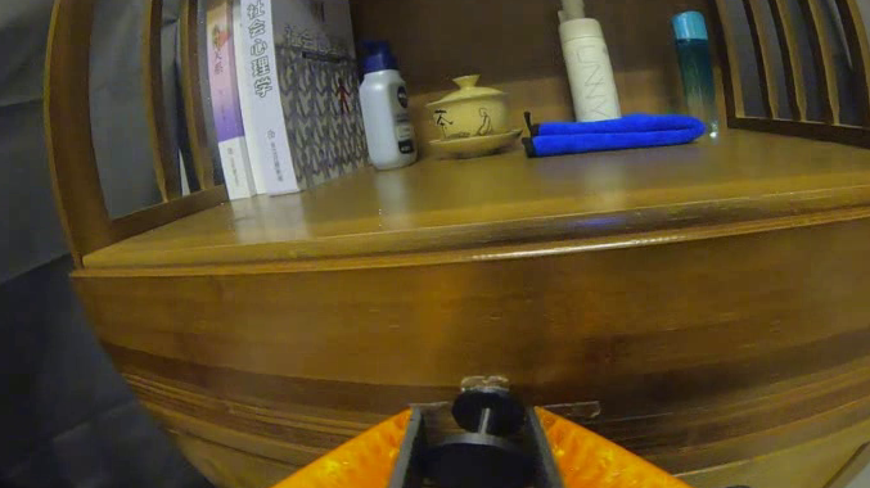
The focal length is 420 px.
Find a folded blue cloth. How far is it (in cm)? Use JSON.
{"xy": [616, 132], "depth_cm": 30.1}
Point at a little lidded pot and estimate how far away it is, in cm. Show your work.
Location: (470, 113)
Endpoints: (429, 122), (509, 110)
Apparent size = √((509 - 429)² + (122 - 110)²) = 81 px
Actual size ≈ 7.4 cm
Depth = focal length × actual size / apparent size = 420 × 7.4 / 81 = 38.4 cm
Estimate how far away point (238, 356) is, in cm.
16.9
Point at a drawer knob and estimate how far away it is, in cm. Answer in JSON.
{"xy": [477, 450], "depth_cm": 11.3}
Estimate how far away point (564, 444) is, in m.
0.112
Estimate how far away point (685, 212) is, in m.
0.129
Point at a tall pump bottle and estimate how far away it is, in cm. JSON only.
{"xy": [586, 53], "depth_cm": 36.1}
